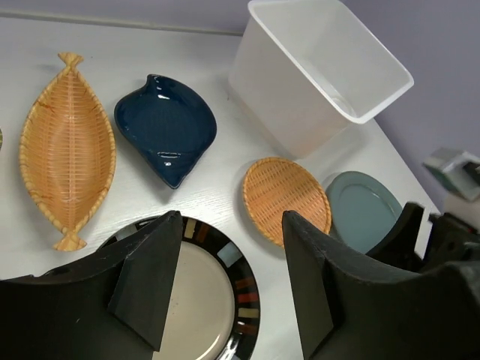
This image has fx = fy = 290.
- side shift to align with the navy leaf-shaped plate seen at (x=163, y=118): 11.9 cm left
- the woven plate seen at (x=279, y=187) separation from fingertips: 38.2 cm
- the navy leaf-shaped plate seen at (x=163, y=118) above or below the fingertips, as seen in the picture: above
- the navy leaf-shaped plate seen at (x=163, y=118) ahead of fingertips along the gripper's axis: 29.9 cm
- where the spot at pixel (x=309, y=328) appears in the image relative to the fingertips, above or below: below
